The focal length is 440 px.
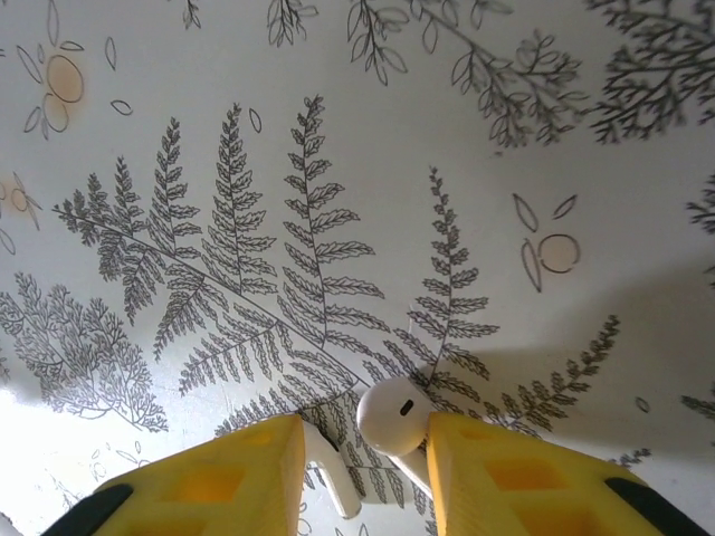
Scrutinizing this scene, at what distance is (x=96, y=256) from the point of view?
0.413ft

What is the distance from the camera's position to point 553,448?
0.238 feet

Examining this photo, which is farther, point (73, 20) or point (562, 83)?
point (73, 20)

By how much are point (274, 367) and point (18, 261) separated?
0.317 feet

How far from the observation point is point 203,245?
110mm

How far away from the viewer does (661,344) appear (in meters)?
0.078

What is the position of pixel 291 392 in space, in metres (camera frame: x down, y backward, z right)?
(0.032, -0.113, -0.018)

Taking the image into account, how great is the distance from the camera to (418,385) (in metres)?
0.098

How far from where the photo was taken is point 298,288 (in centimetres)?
10.3

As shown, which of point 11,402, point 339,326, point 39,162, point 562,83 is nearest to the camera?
point 562,83

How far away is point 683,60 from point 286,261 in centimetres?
8.2

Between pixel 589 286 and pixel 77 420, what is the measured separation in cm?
16.8

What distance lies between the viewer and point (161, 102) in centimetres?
10.3

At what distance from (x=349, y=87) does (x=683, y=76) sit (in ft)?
0.184

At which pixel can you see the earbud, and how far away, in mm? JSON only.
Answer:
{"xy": [393, 414], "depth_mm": 91}

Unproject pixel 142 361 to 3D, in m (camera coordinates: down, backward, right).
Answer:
(0.028, -0.131, -0.066)

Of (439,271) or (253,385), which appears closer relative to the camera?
(439,271)

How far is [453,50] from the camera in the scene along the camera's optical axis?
78 mm
